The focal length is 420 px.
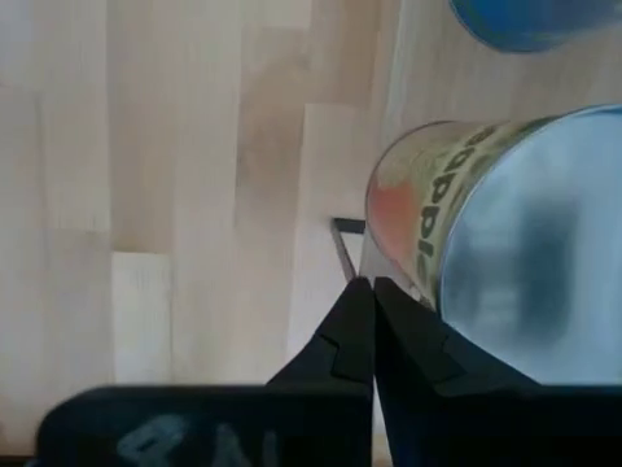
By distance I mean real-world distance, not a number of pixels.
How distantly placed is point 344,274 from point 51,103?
25.1cm

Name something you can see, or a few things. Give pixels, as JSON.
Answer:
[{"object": "pineapple can", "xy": [559, 240]}]

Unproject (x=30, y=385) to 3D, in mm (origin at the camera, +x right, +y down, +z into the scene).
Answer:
(-235, 128, 354)

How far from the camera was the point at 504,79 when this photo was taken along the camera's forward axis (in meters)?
0.166

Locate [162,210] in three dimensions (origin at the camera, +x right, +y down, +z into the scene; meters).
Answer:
(-0.113, -0.017, 0.323)

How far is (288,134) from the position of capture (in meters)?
0.313

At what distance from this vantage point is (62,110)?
304 mm

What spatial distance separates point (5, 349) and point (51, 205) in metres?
0.130

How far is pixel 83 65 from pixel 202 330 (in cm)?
21.6

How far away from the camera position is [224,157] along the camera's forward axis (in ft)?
1.034

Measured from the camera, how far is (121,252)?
1.081 feet

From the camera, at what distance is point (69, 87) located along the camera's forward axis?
11.82 inches

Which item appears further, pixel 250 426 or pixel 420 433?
pixel 420 433

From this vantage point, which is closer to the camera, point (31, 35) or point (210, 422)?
point (210, 422)

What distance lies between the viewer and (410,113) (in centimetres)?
16.9

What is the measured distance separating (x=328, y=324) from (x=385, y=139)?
113mm

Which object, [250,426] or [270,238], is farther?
[270,238]

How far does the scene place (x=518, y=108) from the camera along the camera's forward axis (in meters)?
0.169
